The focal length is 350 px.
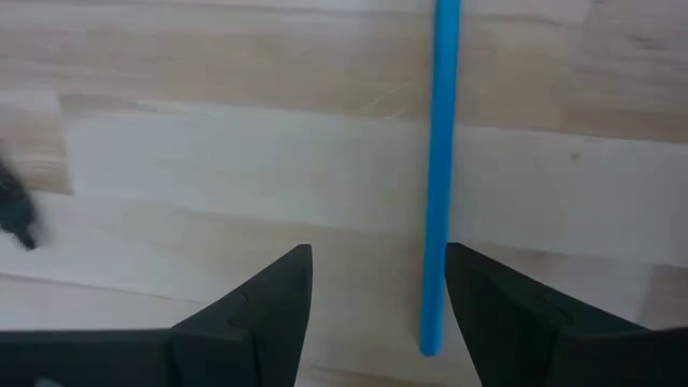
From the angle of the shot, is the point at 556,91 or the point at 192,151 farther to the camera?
the point at 192,151

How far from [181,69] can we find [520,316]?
0.135 meters

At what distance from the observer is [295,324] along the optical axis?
0.084 m

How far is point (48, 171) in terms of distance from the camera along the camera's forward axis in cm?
15.0

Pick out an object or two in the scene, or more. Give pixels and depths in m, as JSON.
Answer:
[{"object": "blue pencil", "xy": [441, 161], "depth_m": 0.124}]

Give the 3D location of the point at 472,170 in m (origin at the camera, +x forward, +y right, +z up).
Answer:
(0.126, 0.046, 0.009)

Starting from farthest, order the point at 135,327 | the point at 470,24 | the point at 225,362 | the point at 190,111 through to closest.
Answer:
the point at 135,327 → the point at 190,111 → the point at 470,24 → the point at 225,362

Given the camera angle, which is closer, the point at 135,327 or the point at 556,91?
the point at 556,91

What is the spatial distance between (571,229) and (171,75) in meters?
0.160

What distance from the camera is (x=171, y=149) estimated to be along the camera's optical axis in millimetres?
140

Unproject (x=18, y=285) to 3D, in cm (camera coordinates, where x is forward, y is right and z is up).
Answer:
(17.0, -16.1, -4.4)

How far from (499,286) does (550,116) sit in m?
0.073

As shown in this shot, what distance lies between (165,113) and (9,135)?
7.5cm

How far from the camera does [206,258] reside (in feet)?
0.497

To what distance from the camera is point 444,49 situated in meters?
0.114

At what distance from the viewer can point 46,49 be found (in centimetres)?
13.6

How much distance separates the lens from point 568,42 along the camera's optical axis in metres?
0.111

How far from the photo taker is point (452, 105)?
4.67 inches
